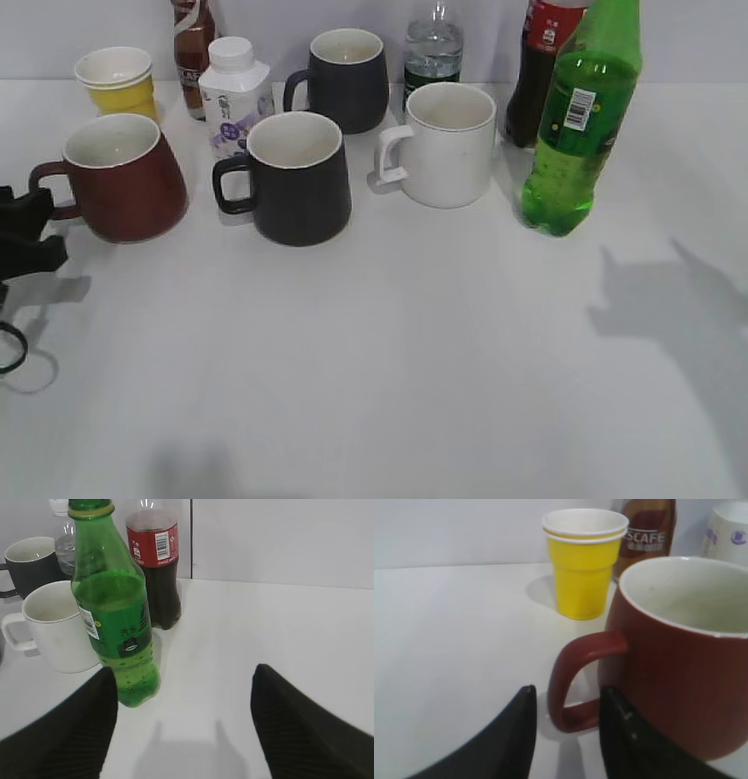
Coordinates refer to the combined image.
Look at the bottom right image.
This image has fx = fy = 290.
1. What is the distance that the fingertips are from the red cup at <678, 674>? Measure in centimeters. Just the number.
4.8
